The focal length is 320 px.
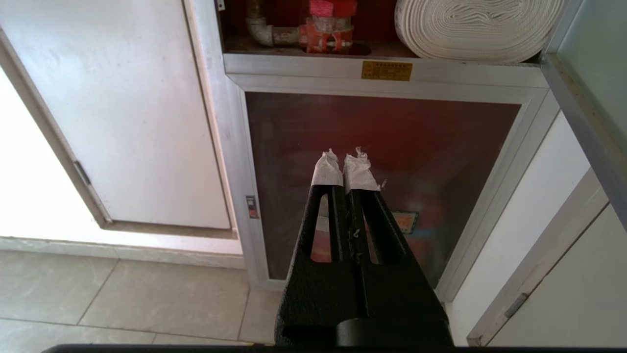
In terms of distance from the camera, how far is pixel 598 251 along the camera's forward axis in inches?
22.95

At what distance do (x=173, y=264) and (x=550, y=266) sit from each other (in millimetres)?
1338

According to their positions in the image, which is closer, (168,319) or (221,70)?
(221,70)

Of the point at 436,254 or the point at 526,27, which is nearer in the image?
the point at 526,27

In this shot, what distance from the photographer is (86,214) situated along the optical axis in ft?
4.140

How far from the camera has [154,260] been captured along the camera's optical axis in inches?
54.39

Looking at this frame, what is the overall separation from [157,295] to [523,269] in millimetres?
1269

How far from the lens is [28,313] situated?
4.016 ft

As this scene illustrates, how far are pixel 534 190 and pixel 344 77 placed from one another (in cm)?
48.8

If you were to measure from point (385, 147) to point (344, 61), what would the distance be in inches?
8.56

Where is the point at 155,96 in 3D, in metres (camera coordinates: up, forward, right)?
(0.241, 0.928, -0.471)

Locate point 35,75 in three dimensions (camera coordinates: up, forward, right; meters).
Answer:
(0.301, 0.914, -0.813)

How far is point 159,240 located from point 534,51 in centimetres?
136.8

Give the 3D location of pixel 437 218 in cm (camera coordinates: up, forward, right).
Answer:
(-10.6, 85.5, 32.4)

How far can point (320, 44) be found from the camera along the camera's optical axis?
0.618 m

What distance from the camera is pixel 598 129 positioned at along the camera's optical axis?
14.40 inches

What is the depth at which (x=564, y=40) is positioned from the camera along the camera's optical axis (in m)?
0.534

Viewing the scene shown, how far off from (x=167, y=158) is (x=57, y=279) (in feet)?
2.621

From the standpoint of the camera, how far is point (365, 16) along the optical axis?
2.265ft

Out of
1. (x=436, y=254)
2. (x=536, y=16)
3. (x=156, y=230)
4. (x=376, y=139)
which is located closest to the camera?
(x=536, y=16)

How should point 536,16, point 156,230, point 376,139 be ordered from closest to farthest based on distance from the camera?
point 536,16 < point 376,139 < point 156,230

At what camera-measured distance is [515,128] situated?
2.147ft

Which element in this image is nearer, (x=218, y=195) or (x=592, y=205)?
(x=592, y=205)
